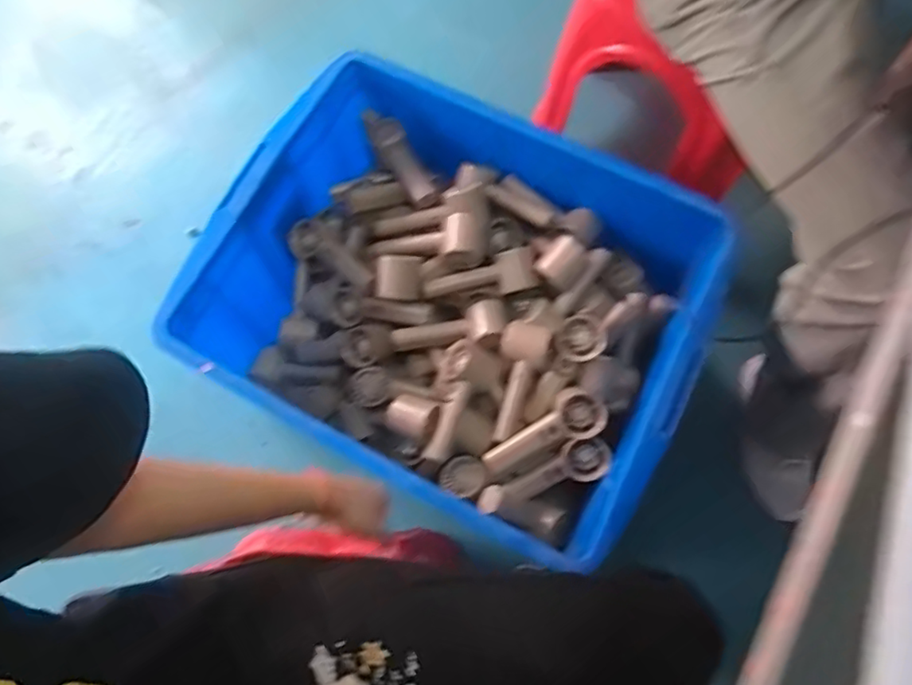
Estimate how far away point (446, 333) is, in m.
0.819
